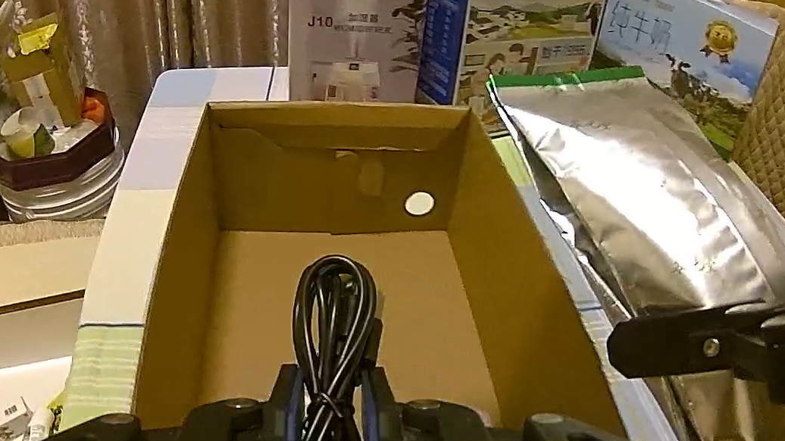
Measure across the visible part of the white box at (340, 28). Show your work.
True span ~ 12.9 cm
Edges: (289, 27), (420, 31)
Span in the image = sqrt((420 - 289)**2 + (31 - 27)**2) = 131 px
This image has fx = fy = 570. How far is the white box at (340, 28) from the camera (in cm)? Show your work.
Distance from the camera = focal length * true span / span in the image = 570 * 12.9 / 131 = 56.1 cm
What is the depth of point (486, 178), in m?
0.40
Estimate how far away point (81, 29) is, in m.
1.46
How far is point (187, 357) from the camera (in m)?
0.33
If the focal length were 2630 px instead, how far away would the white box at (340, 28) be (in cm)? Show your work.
Distance from the camera = focal length * true span / span in the image = 2630 * 12.9 / 131 = 259.0 cm
